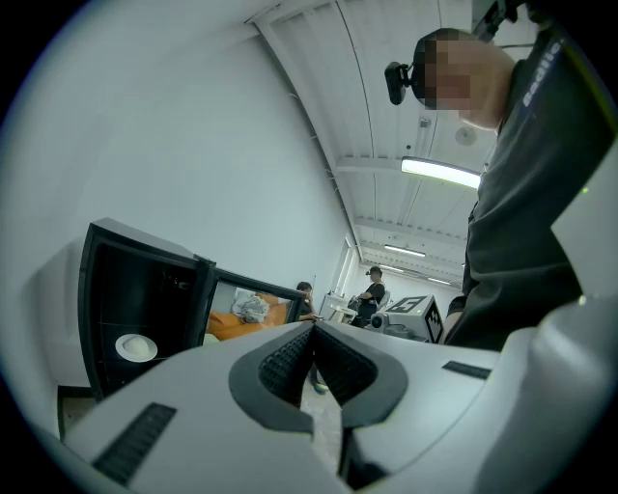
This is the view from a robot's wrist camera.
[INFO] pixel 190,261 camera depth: 1.2 feet.
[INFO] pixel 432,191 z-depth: 5.9 feet.
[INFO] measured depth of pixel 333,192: 8.0 feet.
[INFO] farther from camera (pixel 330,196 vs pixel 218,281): Pixel 330,196.
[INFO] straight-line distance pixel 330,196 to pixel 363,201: 2.7 feet.
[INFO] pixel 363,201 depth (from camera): 9.1 feet.
